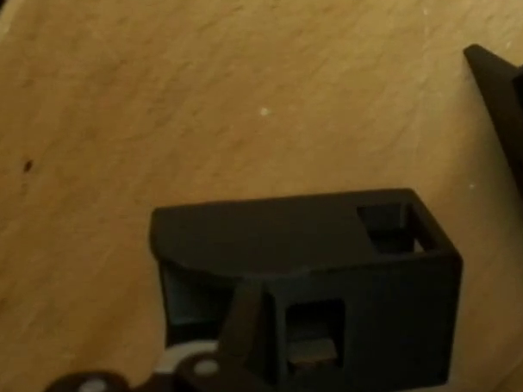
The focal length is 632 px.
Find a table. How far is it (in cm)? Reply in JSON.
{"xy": [238, 93], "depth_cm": 17.5}
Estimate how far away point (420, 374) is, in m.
0.188
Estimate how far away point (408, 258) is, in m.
0.170
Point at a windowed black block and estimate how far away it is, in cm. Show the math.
Location: (333, 273)
Edge pixels: (165, 309), (460, 286)
Span in pixels = √((460 − 165)² + (309 − 286)²) = 296 px
Actual span ≈ 8.2 cm
Depth = focal length × actual span ÷ span in pixels = 632 × 8.2 ÷ 296 = 17.5 cm
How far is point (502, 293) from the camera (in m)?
0.225
